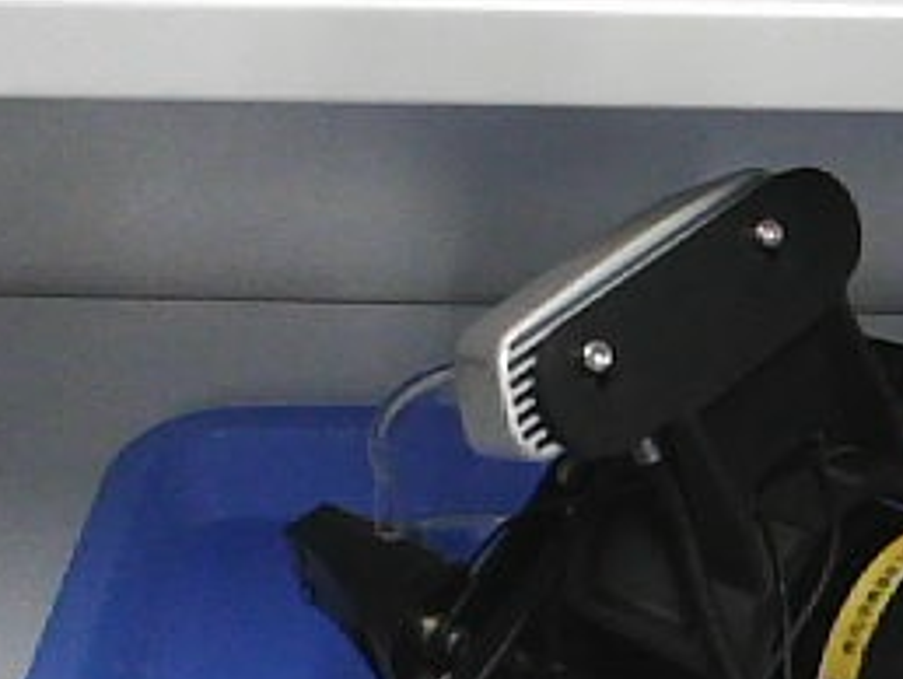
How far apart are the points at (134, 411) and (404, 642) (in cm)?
34.6
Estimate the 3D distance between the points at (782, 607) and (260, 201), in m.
0.453
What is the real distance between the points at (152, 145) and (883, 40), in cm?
48.0
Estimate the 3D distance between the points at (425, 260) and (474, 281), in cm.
2.3
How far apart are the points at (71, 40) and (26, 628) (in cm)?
32.9
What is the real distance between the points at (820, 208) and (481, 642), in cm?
10.8
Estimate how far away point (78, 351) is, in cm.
69.0
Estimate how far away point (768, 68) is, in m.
0.287
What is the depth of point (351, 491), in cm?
59.2
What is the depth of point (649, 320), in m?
0.296
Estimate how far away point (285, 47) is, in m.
0.289
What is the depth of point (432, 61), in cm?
29.0
